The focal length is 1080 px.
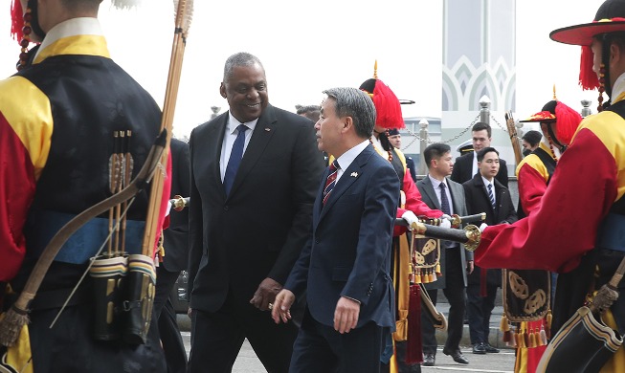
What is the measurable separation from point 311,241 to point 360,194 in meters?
0.36

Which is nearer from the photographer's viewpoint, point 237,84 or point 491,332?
point 237,84

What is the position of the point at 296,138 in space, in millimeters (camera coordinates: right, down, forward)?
(-81, -239, 5355)

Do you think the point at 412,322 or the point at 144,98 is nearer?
the point at 144,98

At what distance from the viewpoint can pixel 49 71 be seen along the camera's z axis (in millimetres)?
3309

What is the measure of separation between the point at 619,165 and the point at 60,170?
6.97 ft

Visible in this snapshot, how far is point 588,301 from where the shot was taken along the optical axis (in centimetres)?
421

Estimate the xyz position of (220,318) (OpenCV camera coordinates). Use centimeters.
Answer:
(-44, 64, 521)

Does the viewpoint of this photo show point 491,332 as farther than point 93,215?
Yes

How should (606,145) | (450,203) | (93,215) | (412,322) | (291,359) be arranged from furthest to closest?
(450,203)
(412,322)
(291,359)
(606,145)
(93,215)

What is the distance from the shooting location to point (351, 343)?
4594 millimetres

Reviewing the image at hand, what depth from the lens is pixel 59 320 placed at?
129 inches

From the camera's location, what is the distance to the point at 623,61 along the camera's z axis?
438 cm

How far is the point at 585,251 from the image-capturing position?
4.20 meters

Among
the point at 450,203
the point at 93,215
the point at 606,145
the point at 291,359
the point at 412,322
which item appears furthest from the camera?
the point at 450,203

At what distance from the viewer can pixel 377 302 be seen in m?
4.67

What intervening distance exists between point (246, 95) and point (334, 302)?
126cm

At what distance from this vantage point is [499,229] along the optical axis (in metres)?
4.53

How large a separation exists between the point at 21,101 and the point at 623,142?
226 cm

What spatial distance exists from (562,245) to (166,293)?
3389mm

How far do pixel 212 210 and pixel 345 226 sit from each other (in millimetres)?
838

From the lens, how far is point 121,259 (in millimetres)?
3355

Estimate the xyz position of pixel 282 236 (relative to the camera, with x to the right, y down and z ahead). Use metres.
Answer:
(-0.14, 0.24, 5.25)
